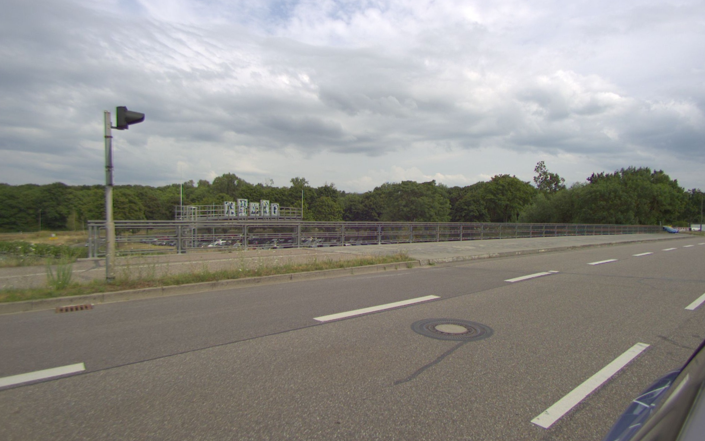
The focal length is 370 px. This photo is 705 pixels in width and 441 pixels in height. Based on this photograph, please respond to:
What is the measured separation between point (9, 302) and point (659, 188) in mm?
64849

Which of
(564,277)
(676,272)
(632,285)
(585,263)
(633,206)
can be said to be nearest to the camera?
(632,285)

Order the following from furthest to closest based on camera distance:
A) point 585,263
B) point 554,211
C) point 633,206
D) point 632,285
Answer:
1. point 554,211
2. point 633,206
3. point 585,263
4. point 632,285

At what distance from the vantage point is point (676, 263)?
13.1m

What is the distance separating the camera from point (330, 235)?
620 inches

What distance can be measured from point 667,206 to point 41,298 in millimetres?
64446

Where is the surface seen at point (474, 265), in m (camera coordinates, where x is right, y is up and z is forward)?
(4.12, -1.46, 12.59)

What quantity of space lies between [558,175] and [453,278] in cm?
7392

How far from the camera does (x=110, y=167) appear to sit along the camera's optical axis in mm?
7349

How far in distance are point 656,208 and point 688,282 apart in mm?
55782

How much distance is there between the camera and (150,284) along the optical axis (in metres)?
7.51

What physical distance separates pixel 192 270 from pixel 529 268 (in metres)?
9.91

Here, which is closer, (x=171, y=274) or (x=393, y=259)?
(x=171, y=274)

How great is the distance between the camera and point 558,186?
73.9 metres

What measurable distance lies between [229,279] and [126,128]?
3.70 m

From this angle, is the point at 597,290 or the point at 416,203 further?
the point at 416,203

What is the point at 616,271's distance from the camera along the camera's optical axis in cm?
1092

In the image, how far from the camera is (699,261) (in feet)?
46.2

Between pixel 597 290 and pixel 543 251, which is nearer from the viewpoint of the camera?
pixel 597 290

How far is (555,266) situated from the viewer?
1211 cm

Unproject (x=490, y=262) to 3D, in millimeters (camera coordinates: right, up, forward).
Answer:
(4840, -1440, 13101)

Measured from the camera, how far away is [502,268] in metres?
11.6

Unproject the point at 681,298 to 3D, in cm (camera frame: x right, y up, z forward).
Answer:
(637, -146, 725)
